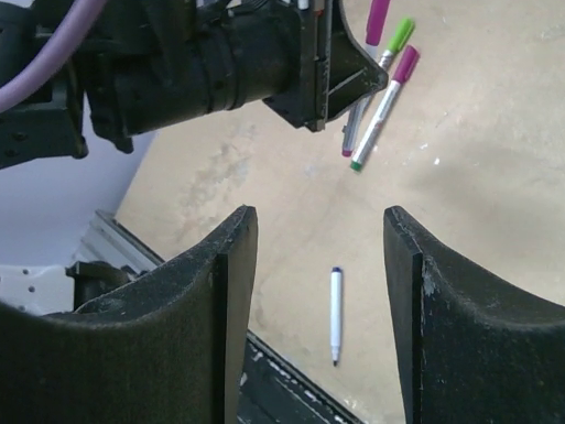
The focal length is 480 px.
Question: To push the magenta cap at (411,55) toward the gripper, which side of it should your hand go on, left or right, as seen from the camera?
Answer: right

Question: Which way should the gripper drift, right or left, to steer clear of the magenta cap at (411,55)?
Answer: left

